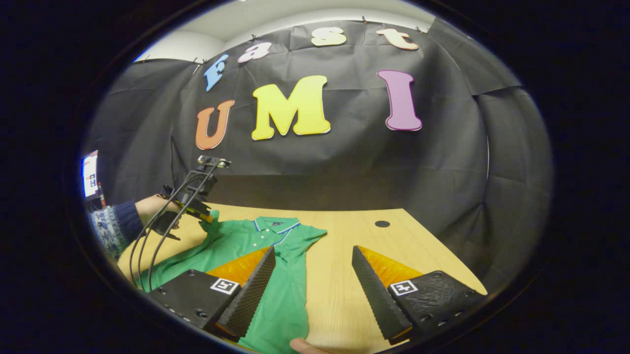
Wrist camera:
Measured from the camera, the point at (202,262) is 28 cm away.
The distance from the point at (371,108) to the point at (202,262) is 78 cm.
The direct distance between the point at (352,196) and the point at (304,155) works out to 26 cm.
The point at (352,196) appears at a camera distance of 61 cm.
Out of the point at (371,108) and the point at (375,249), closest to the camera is the point at (375,249).
